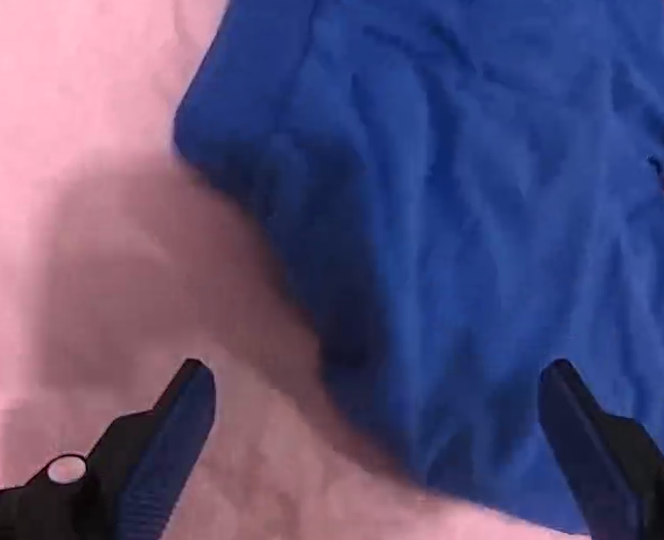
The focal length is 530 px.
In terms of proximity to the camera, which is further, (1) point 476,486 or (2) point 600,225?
(2) point 600,225

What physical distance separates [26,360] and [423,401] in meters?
0.112

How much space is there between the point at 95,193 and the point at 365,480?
4.68 inches

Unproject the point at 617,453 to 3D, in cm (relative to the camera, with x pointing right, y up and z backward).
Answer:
(4.8, -3.2, -7.7)

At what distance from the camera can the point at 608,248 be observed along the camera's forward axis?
194 millimetres

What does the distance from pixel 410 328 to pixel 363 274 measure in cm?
2.0

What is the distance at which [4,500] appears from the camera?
72mm

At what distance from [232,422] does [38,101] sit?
120 millimetres

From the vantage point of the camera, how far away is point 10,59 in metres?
0.149

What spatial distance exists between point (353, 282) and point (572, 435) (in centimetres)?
7.2

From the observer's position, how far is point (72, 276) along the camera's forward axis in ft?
0.457

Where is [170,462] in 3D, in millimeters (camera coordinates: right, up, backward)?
(-30, -36, -91)

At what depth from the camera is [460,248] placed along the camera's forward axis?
158mm

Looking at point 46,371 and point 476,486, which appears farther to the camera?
point 476,486

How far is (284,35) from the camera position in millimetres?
162

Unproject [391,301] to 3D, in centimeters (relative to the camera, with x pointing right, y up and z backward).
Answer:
(1.6, -0.9, -14.4)

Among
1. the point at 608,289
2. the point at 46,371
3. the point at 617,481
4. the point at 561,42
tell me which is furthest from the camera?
the point at 561,42

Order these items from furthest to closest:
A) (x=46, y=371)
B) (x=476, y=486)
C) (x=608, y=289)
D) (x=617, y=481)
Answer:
(x=608, y=289)
(x=476, y=486)
(x=46, y=371)
(x=617, y=481)

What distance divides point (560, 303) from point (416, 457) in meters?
0.072

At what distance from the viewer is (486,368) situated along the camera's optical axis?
0.154 m

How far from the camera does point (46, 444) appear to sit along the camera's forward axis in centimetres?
12.1

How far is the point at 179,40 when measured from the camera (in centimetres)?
18.0

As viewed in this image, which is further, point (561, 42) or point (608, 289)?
point (561, 42)
